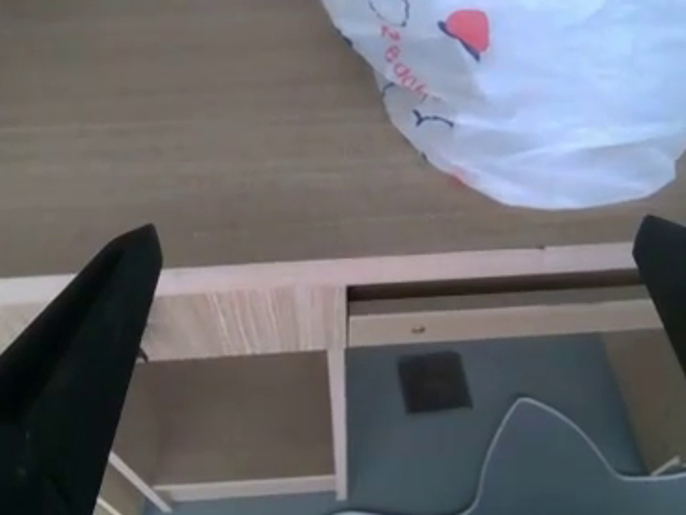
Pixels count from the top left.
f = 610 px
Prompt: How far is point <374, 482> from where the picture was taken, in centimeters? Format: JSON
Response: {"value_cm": 93.0}

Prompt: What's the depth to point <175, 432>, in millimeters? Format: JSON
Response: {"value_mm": 846}

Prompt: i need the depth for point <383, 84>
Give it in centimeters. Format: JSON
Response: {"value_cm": 41.9}

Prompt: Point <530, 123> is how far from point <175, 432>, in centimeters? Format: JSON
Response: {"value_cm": 68.8}

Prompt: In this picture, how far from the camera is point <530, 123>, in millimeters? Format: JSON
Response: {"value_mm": 330}

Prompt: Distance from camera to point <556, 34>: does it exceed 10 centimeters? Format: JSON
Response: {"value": true}

